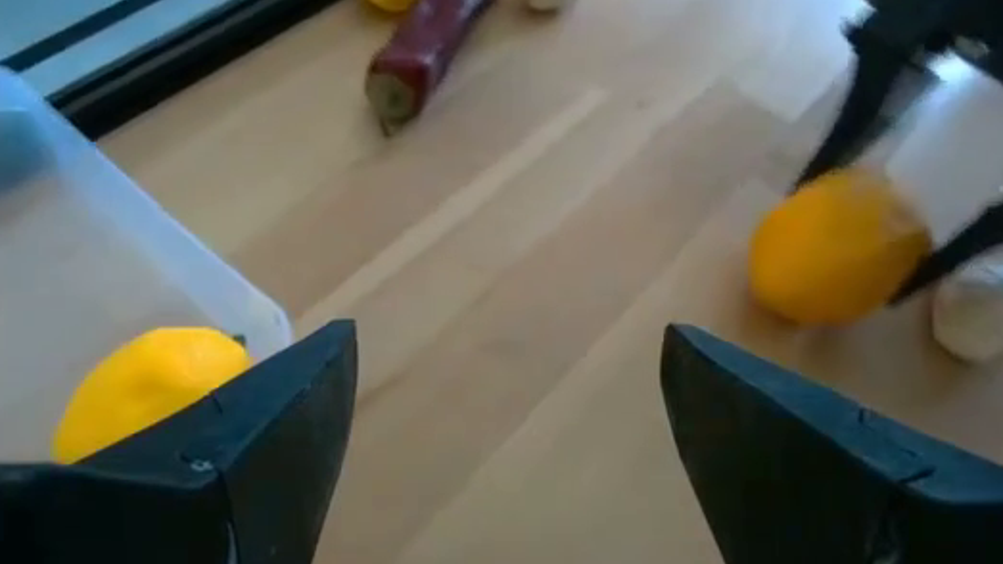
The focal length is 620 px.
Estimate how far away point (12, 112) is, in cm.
26.3
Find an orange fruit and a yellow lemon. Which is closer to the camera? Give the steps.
Orange fruit: pixel (840, 248), depth ≈ 23.5 cm
Yellow lemon: pixel (175, 363), depth ≈ 19.4 cm
Comparison: 19.4 < 23.5
Closer to the camera: yellow lemon
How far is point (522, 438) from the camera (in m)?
0.24
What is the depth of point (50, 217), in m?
0.28
